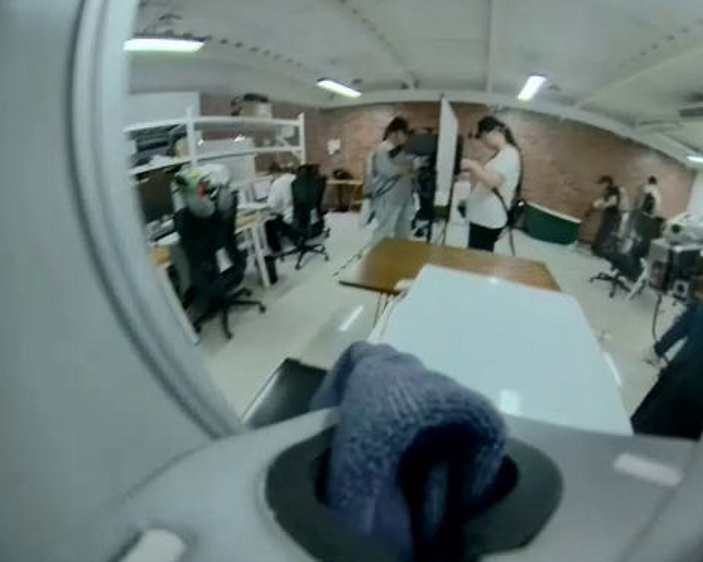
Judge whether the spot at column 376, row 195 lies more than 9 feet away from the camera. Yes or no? no
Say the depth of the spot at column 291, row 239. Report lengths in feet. about 9.3 feet
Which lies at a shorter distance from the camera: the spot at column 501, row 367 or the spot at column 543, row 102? the spot at column 501, row 367
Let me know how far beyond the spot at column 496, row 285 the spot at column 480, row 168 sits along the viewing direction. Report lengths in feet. about 3.3 feet
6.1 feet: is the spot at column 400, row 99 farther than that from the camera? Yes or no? yes
